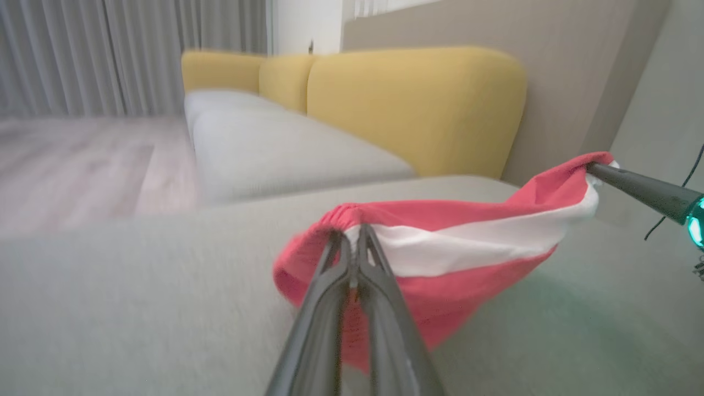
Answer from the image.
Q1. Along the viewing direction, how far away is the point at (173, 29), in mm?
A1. About 2722 mm from the camera.

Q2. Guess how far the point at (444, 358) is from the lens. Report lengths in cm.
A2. Roughly 20.9 cm.

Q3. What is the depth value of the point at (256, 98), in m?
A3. Looks like 1.821 m.

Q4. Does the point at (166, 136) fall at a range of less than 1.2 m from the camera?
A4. no

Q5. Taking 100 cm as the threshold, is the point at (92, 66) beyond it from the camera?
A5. yes

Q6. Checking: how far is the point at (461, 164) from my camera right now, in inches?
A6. That's 31.5 in.

